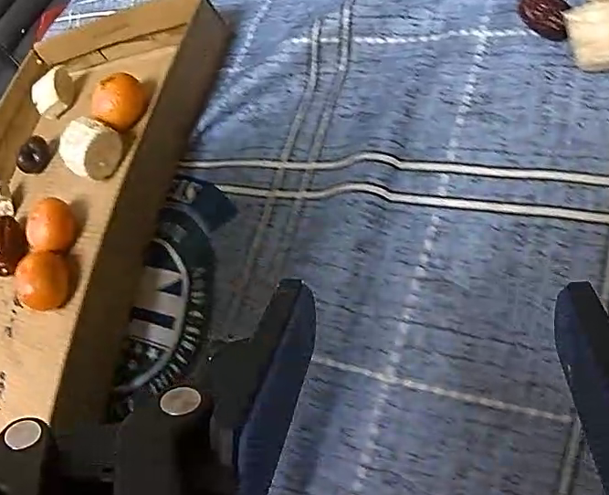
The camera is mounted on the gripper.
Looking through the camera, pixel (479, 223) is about 202 millimeters away.
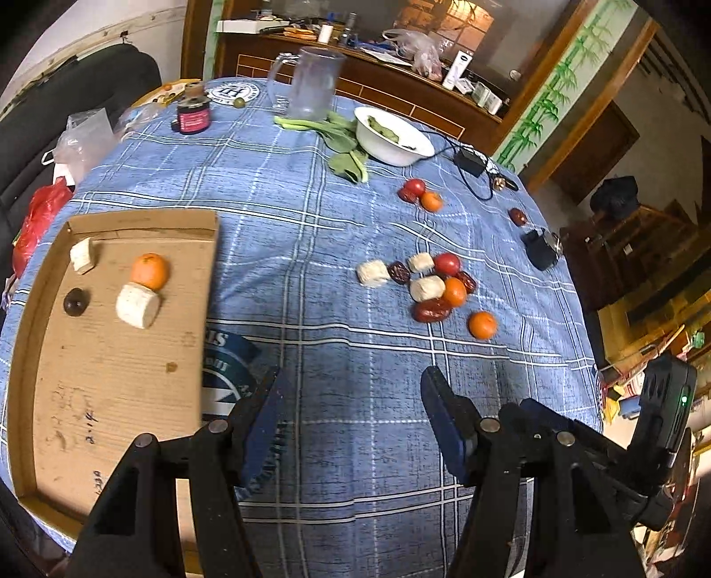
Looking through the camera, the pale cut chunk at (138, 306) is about 166 millimeters away.
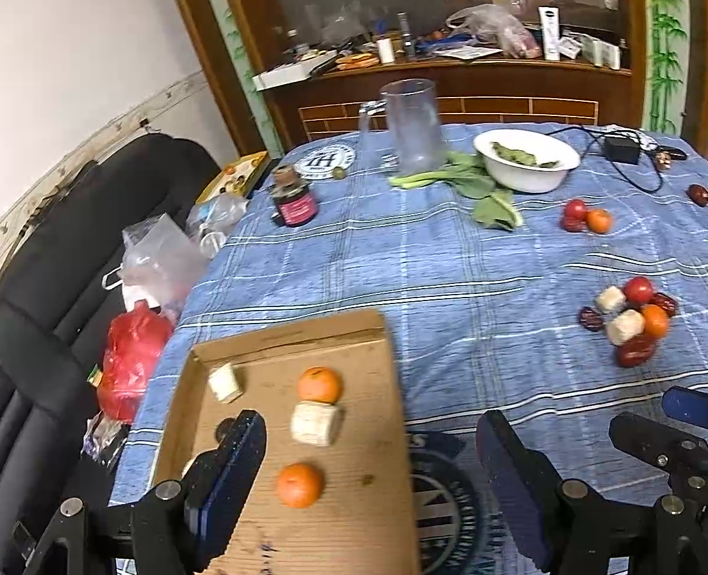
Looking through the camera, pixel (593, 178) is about 454 millimeters away.
